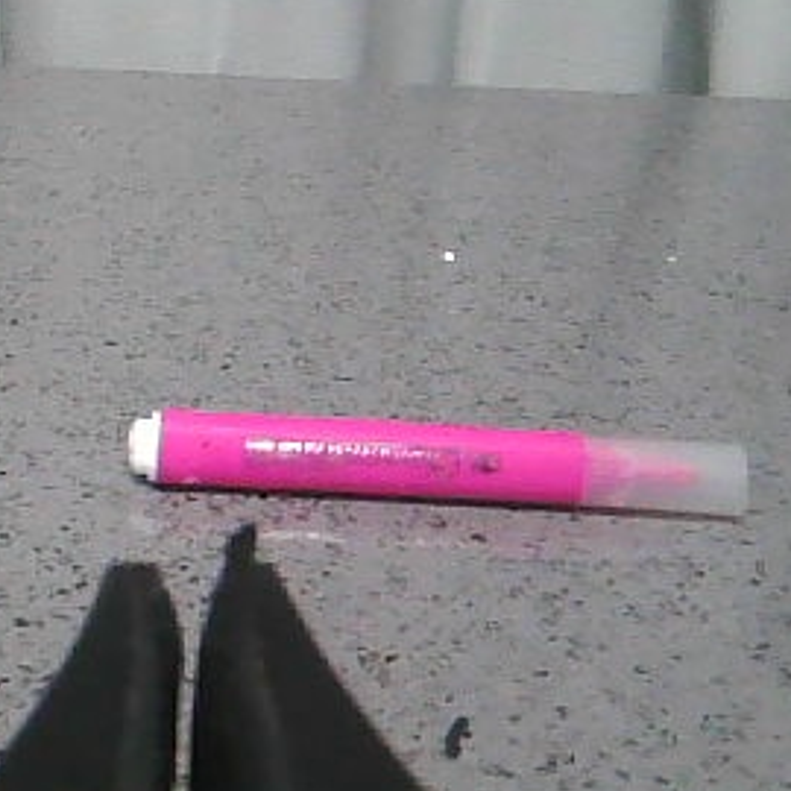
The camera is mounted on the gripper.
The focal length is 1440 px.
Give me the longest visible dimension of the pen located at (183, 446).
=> 13.2 centimeters
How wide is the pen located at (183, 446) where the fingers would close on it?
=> 1.5 centimeters
